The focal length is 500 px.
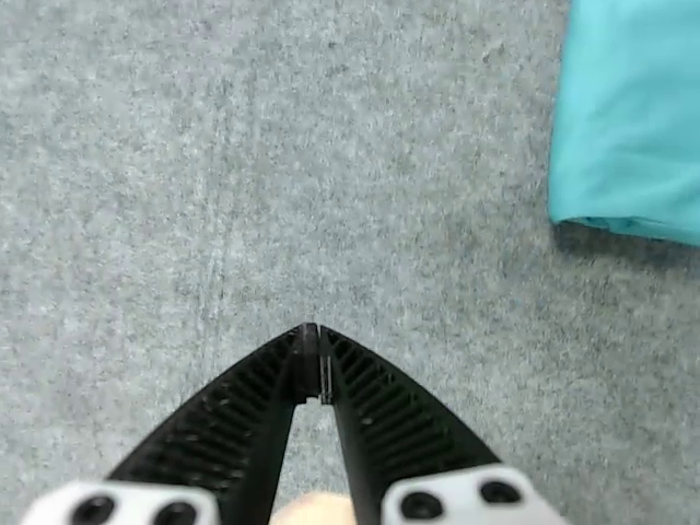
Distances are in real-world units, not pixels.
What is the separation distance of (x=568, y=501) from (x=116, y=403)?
0.229 meters

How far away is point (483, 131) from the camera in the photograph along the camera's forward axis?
0.838 feet

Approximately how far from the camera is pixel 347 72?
261mm

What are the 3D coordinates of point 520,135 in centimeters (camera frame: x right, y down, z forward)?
(9.4, -6.3, 25.5)

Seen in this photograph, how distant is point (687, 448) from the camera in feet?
0.786

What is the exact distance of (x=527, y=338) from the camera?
247 millimetres

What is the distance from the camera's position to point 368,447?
8.8cm

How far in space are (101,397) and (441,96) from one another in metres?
0.234

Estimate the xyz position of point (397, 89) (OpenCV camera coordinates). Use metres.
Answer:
(0.032, -0.088, 0.259)

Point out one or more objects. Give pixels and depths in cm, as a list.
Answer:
- teal shirt (634, 121): 22.7 cm

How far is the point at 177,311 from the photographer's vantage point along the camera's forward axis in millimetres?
257

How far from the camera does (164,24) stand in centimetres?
26.8

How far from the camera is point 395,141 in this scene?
0.845ft

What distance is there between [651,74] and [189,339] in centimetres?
25.6

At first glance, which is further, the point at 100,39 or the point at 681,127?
the point at 100,39

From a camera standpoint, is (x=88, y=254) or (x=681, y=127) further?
(x=88, y=254)

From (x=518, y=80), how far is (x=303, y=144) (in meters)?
0.116
